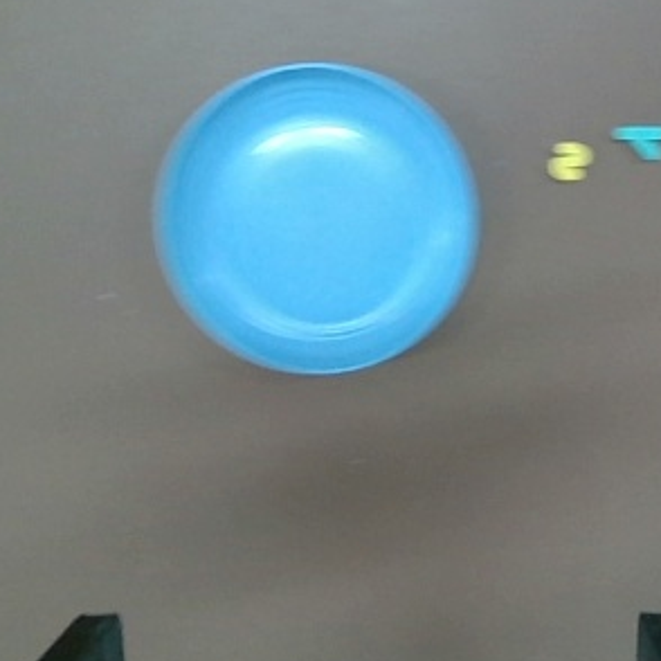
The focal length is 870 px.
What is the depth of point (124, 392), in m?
0.588
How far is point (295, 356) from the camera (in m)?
0.573
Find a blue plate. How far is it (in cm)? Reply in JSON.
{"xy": [313, 216], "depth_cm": 56.8}
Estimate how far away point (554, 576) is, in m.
0.639
